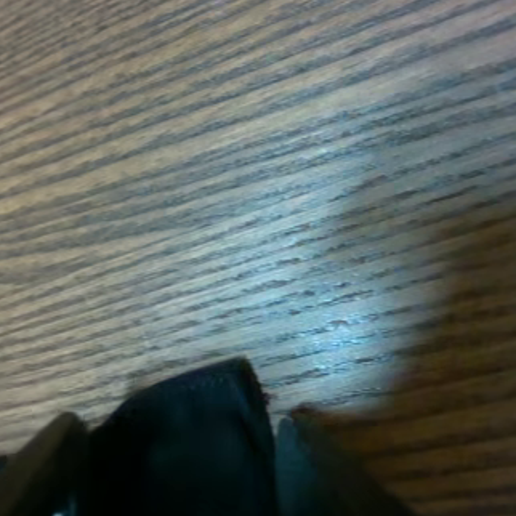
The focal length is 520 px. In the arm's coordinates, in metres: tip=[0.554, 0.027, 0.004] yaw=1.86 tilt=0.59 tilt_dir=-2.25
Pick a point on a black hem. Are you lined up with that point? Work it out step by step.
Black hem: at (186, 478)
Going straight down, the gripper lands at: (201, 424)
Error right in the picture: about -0.003 m
Error up in the picture: about -0.012 m
Picture right, in the arm's axes = (cos(yaw), sin(yaw)) = (cos(1.86), sin(1.86)) = (-0.285, 0.958)
Picture up, in the arm's axes = (-sin(yaw), cos(yaw)) = (-0.958, -0.285)
Move = error right * picture right + error up * picture up = -0.003 * (-0.285, 0.958) + (-0.012) * (-0.958, -0.285) = (0.012, 0.001) m
Target = tip + move = (0.554, 0.027) + (0.012, 0.001) = (0.566, 0.028) m
Length of the move = sqrt(0.012^2 + 0.001^2) = 0.012 m
Lined up (within 0.02 m)? 0.012 < 0.02, so yes
